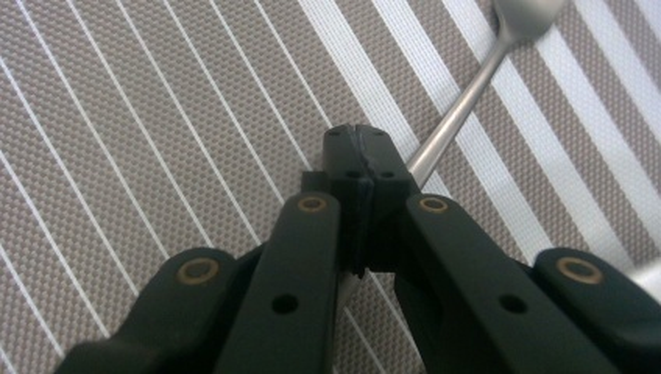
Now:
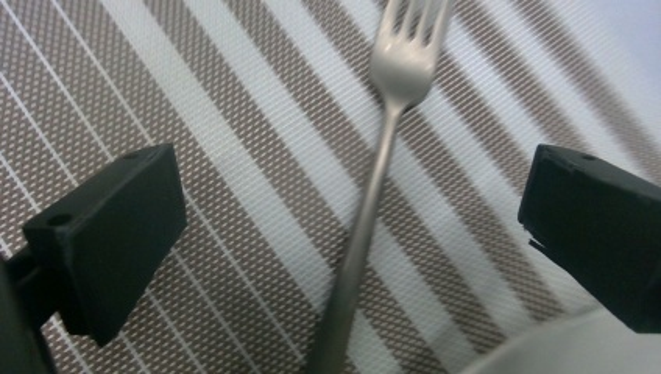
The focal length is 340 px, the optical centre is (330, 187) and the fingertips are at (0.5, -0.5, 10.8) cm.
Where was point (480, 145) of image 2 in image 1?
[598, 100]
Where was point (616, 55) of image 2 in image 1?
out of view
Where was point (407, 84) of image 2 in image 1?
[528, 17]
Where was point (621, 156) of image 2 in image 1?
out of view
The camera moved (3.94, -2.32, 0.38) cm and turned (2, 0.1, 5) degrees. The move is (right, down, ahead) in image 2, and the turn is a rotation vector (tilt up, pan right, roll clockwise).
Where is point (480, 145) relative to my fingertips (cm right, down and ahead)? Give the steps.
Same point in image 1: (598, 100)
Lens distortion: small
Corrected for the turn = (598, 100) rotated by (-2, -0.1, -5) degrees = (587, 90)
Shift in x = 587 - 480 = 107 px
Pixels from centre = 587 - 330 = 257 px
Depth = (focal length * move right - pixels from centre * move ahead) / shift = (340 * 3.94 - 257 * 0.38) / 107 = (1339.6 - 97.66) / 107 = 1241.94 / 107 = 11.6 cm
Right of the camera = (x - centre x) * depth / focal length = (480 - 330) * 11.6 / 340 = 5.1 cm
Down from the camera = (y - centre y) * depth / focal length = (145 - 187) * 11.6 / 340 = -1.4 cm
From the fingertips = (right, down, depth) - fingertips = (5.1, -1.4, 11.6) - (0.5, -0.5, 10.8) = (4.6, -0.9, 0.8) cm
Is that point where the fingertips would close? maybe
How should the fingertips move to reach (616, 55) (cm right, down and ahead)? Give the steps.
Same point in image 1: out of view, so can't triangulate
Depth by eye ~ 12.9 cm
Right of the camera ~ 11.0 cm
Down from the camera ~ -5.1 cm
From the fingertips = (right, down, depth) - fingertips = (11.0, -5.1, 12.9) - (0.5, -0.5, 10.8) = (10.5, -4.6, 2.1) cm
Is that point where the fingertips would close? no
